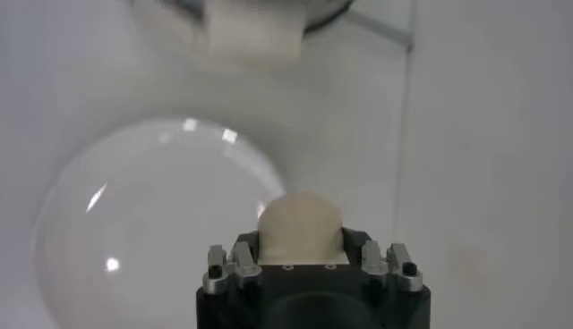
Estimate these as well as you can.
| camera range to pixel (474, 157) | 41.7 cm |
| pixel (20, 204) camera distance | 34.1 cm |
| pixel (158, 287) z distance from camera | 38.7 cm |
| z offset pixel (254, 91) from pixel (142, 195) | 6.4 cm |
| distance camera to pixel (214, 190) | 41.3 cm |
| depth at pixel (497, 249) | 37.2 cm |
